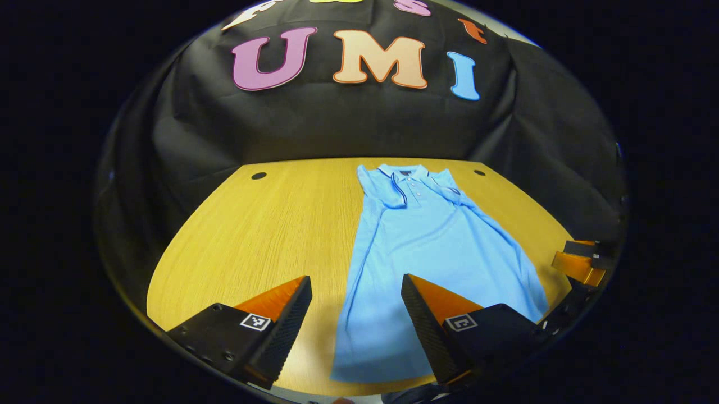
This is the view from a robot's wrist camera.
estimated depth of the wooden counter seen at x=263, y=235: 28.9 cm.
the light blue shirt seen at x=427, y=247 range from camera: 27.7 cm.
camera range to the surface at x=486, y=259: 24.1 cm.
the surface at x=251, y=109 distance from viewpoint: 45.8 cm.
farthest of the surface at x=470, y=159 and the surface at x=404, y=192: The surface at x=470, y=159.
